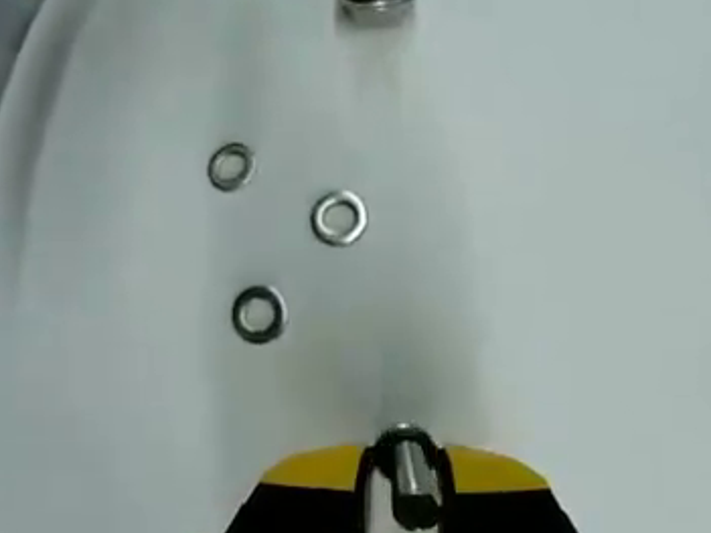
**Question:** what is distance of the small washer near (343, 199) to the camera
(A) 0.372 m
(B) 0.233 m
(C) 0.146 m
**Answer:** (C)

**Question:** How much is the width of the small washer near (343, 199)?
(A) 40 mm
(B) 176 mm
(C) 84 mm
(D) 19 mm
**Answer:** (D)

